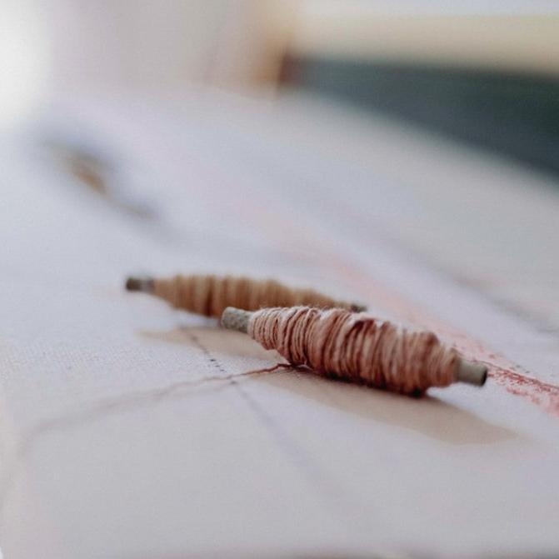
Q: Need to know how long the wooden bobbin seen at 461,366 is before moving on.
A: In real life, the wooden bobbin seen at 461,366 is about 73 millimetres long.
